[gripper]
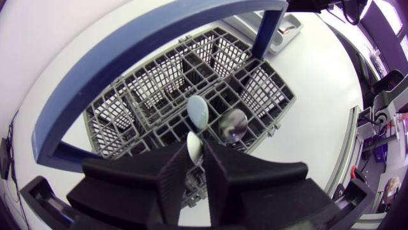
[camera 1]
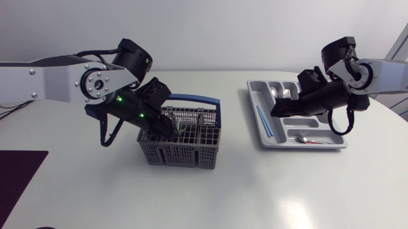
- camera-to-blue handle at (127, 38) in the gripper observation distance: 1.7 inches
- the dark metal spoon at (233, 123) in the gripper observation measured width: 1.0 inches
